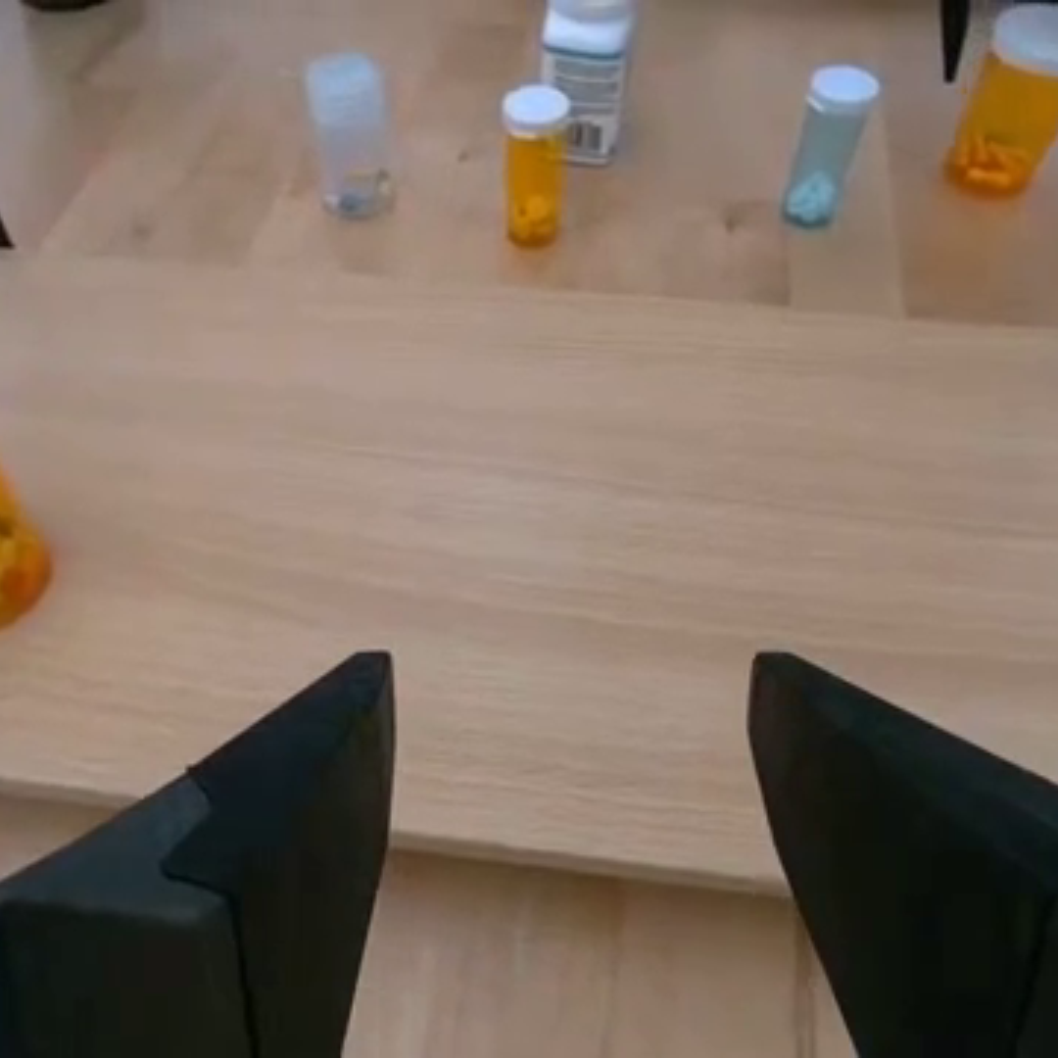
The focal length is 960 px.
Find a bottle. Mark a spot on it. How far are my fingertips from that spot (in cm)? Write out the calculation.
Where the fingertips would meet: pixel (568, 704), depth ≈ 11.0 cm
Bottle: pixel (841, 92), depth ≈ 37.4 cm
Forward = object depth − fingertip depth = 37.4 − 11.0 = 26.4 cm
Right of the fingertips ≈ 13.3 cm
Down from the fingertips ≈ -19.5 cm
Straight-line distance = √(forward² + right² + down²) = √(26.4² + 13.3² + (-19.5)²) = 35.4 cm
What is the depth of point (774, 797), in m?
0.098
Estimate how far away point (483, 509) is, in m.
0.283
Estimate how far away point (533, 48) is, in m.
0.512
